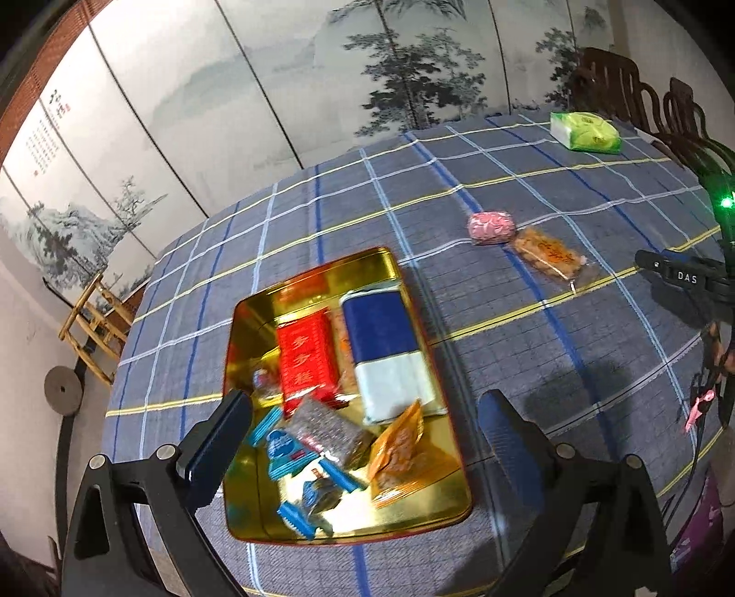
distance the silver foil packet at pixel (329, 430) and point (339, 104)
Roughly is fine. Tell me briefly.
Around 108 cm, point to point.
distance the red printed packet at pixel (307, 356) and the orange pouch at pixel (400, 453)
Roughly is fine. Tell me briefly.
Around 13 cm, point to point.
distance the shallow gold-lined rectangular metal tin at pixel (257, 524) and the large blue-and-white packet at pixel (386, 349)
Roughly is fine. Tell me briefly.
Around 19 cm, point to point.
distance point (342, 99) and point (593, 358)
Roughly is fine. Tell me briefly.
Around 108 cm, point to point.
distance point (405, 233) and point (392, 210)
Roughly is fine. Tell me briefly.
Around 6 cm, point to point.
